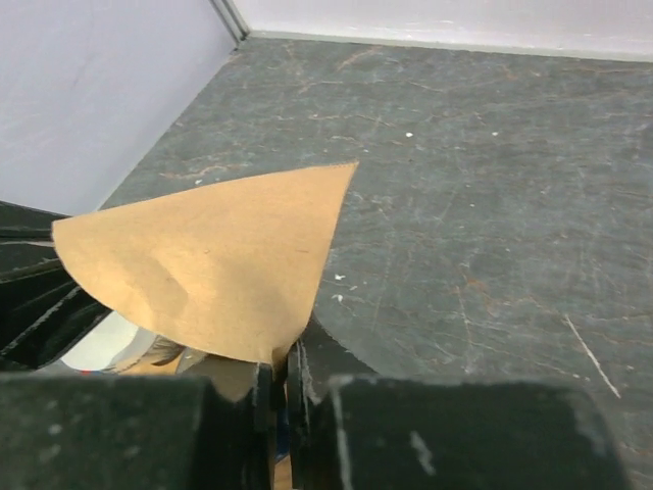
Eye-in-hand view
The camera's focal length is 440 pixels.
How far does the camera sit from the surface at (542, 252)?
approx. 412 mm
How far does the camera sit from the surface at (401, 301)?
approx. 437 mm
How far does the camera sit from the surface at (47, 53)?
approx. 676 mm
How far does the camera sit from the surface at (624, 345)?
approx. 350 mm
